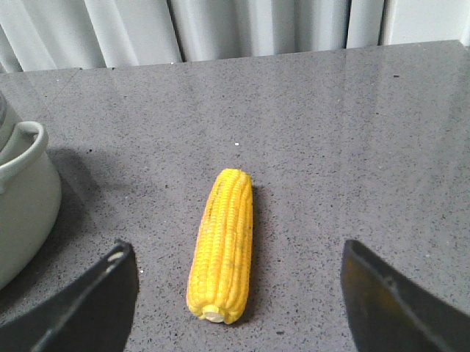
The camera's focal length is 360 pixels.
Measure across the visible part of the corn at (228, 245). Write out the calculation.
Physical size: about 4.8 cm
Opposite edges: (197, 242), (251, 248)
Size in the image = sqrt((251 - 197)^2 + (248 - 242)^2) = 54 px
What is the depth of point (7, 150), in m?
0.32
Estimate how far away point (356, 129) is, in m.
0.47
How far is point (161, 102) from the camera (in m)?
0.58
